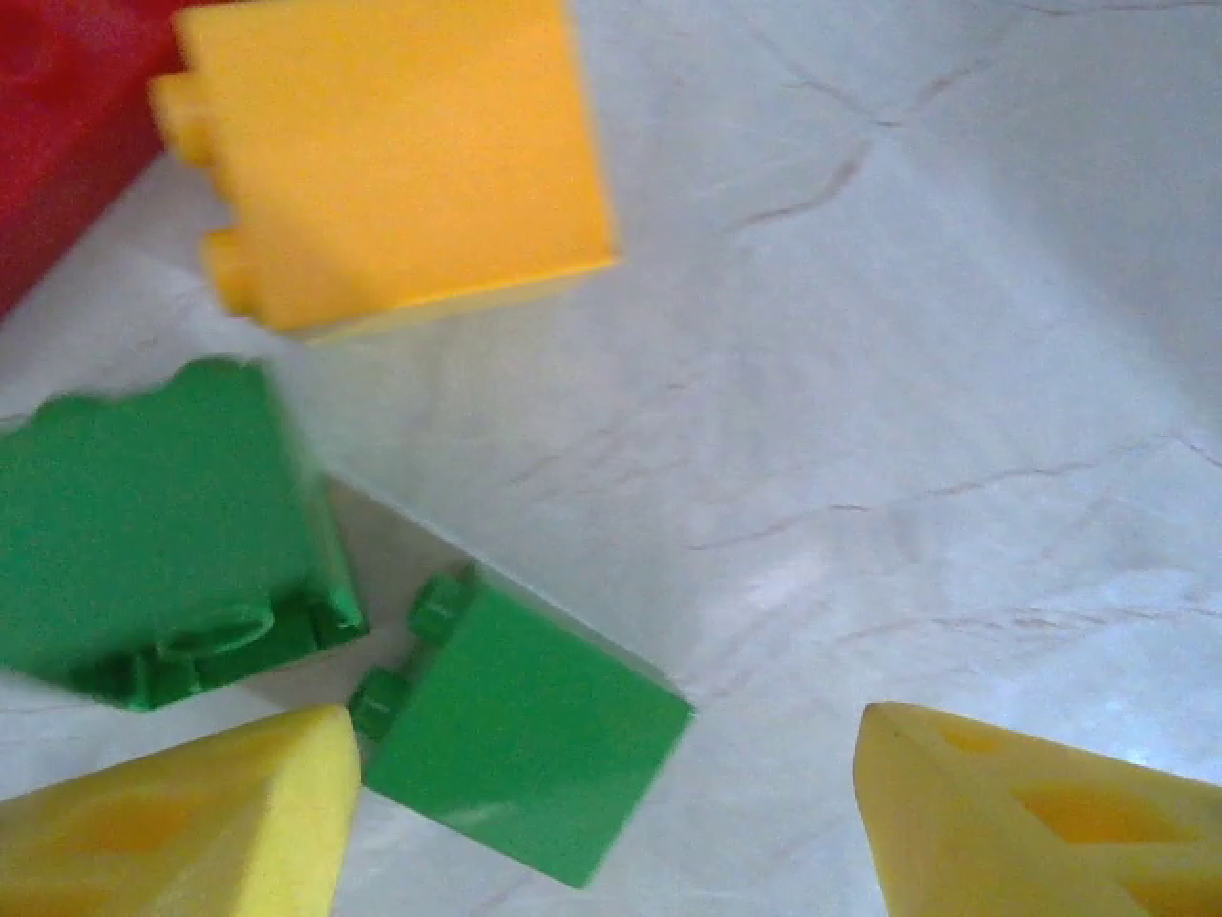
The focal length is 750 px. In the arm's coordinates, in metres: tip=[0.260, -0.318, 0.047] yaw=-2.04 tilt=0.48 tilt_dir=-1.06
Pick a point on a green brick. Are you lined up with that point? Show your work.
Green brick: pixel (526, 734)
Going straight down, the gripper lands at: (581, 707)
Offset right in the picture ≈ -0.008 m
Offset up in the picture ≈ -0.003 m
Picture right, in the arm's axes = (cos(yaw), sin(yaw)) = (cos(-2.04), sin(-2.04)) = (-0.452, -0.892)
Picture up, in the arm's axes = (-sin(yaw), cos(yaw)) = (0.892, -0.452)
Move = offset right × picture right + offset up × picture up = -0.008 × (-0.452, -0.892) + (-0.003) × (0.892, -0.452) = (0.001, 0.008) m
Goal = tip + move = (0.260, -0.318) + (0.001, 0.008) = (0.261, -0.310) m
Length of the move = √(0.001² + 0.008²) = 0.008 m
Lined up (within 0.02 m)? 0.008 < 0.02, so yes
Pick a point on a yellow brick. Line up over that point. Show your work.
Yellow brick: pixel (403, 161)
Going straight down, the gripper lands at: (581, 707)
Offset right in the picture ≈ -0.023 m
Offset up in the picture ≈ 0.067 m
Picture right, in the arm's axes = (cos(yaw), sin(yaw)) = (cos(-2.04), sin(-2.04)) = (-0.452, -0.892)
Picture up, in the arm's axes = (-sin(yaw), cos(yaw)) = (0.892, -0.452)
Move = offset right × picture right + offset up × picture up = -0.023 × (-0.452, -0.892) + 0.067 × (0.892, -0.452) = (0.070, -0.010) m
Goal = tip + move = (0.260, -0.318) + (0.070, -0.010) = (0.330, -0.328) m
Length of the move = √(0.070² + (-0.010)²) = 0.071 m
Lined up already (within 0.02 m)? 0.071 ≥ 0.02, so no
